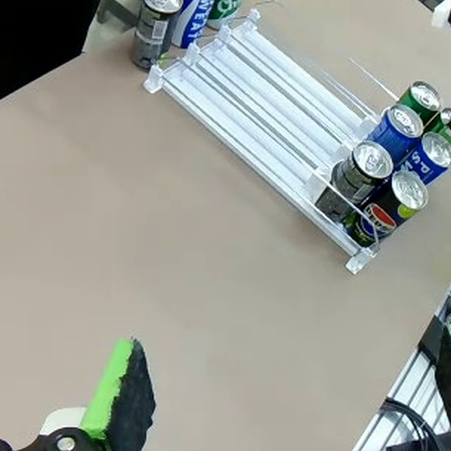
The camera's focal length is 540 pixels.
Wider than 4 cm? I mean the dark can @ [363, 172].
Yes

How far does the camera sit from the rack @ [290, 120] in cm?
76.4 cm

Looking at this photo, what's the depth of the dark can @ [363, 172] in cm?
60.2 cm

